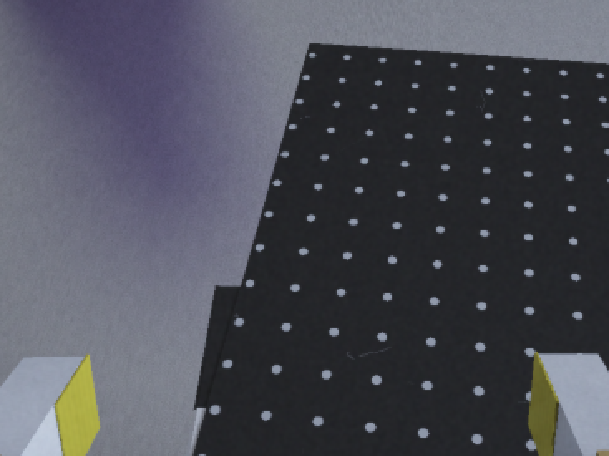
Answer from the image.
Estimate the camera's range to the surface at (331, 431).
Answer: Roughly 28.2cm
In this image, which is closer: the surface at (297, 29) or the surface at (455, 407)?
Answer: The surface at (455, 407)
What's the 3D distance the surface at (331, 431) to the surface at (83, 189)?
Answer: Roughly 102.6cm
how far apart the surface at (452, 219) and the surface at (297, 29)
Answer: Roughly 119.6cm
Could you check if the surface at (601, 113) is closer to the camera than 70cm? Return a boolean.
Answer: True
